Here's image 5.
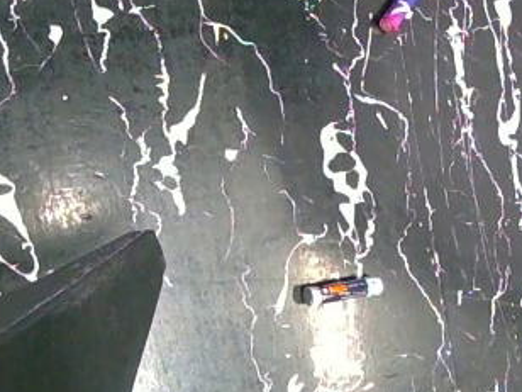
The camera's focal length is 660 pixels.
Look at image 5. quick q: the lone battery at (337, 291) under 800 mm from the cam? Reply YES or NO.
YES
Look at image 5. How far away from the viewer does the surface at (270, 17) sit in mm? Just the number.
323
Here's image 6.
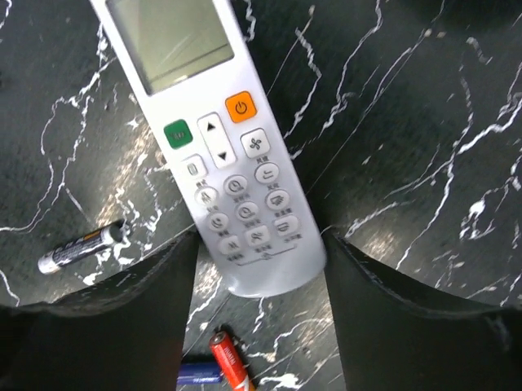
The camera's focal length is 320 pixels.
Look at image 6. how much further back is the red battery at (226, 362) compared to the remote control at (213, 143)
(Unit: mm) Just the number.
39
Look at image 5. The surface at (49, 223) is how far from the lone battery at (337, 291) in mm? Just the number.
137
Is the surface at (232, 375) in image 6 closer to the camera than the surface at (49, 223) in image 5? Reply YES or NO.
YES
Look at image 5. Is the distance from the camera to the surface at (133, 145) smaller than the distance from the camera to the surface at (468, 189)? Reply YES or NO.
YES
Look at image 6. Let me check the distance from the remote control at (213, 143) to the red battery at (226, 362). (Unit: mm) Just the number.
112
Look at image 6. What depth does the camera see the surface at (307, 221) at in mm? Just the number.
131
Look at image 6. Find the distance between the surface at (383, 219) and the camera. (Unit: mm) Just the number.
148
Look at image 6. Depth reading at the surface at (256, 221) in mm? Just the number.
131
